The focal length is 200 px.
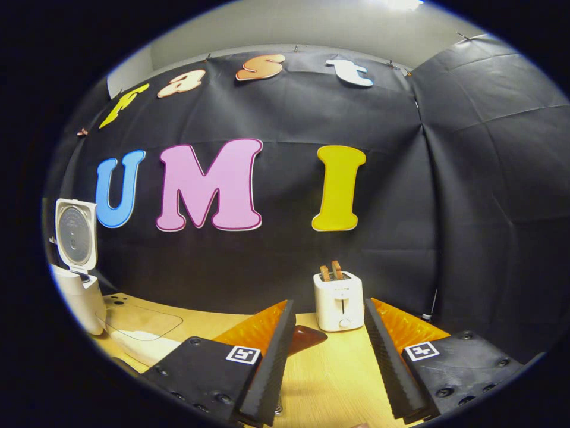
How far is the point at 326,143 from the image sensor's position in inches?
22.16

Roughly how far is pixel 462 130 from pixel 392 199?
0.422 meters

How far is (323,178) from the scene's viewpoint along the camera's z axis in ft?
1.857

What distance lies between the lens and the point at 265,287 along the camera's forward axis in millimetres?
585

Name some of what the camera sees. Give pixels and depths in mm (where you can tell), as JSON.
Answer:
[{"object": "wooden spoon", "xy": [305, 338]}, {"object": "white toaster", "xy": [338, 299], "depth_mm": 401}]

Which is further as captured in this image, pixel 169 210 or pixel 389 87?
pixel 389 87

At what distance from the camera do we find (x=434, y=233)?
502mm

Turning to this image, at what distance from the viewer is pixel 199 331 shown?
1.415 feet

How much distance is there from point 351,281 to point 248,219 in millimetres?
344

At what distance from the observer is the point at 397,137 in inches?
21.98

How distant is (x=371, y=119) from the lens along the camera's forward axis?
22.52 inches

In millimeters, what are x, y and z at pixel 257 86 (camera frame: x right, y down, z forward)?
(-140, -569, 593)

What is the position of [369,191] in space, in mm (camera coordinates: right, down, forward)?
(268, -83, 564)

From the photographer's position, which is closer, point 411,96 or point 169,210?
point 169,210

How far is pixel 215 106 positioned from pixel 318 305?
0.805 m

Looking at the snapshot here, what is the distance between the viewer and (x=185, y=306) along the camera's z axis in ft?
1.882

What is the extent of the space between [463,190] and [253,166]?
67.8 cm
